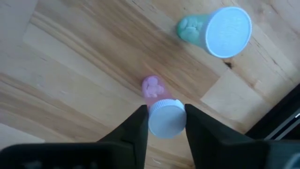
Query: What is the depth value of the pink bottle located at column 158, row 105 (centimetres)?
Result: 9.3
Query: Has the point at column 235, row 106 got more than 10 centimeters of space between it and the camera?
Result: yes
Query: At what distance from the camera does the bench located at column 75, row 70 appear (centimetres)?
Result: 14.1
